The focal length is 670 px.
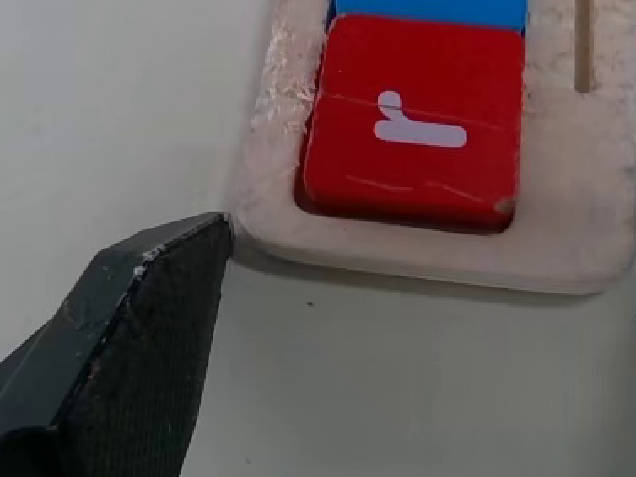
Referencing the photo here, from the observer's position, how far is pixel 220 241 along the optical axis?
100 mm

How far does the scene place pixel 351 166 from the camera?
94 millimetres

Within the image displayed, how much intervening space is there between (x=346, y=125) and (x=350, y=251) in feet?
0.060

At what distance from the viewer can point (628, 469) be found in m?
0.090

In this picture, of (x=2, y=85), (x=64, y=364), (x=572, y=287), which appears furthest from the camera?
(x=2, y=85)

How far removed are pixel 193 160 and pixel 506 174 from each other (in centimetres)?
5.1

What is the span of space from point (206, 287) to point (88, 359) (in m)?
0.029

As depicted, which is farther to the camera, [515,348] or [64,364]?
[515,348]

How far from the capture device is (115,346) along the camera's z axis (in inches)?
2.70

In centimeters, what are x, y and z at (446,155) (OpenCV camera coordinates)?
(1.8, -1.2, 9.3)

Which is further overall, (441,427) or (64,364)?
(441,427)

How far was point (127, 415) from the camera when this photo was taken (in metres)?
0.070

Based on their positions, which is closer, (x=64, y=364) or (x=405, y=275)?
(x=64, y=364)

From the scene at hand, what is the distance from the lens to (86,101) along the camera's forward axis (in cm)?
11.7

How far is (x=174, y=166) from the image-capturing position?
4.37 inches

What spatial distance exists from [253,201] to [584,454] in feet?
0.196

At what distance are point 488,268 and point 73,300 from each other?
0.176ft

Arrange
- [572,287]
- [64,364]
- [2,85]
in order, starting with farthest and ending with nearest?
[2,85]
[572,287]
[64,364]

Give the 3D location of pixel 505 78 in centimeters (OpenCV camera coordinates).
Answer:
(2.8, -2.4, 9.6)

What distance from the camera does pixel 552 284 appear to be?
0.093 m

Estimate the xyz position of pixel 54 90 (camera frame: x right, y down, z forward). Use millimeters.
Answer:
(-45, -26, 119)

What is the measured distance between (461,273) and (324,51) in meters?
0.040

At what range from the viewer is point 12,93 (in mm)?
120
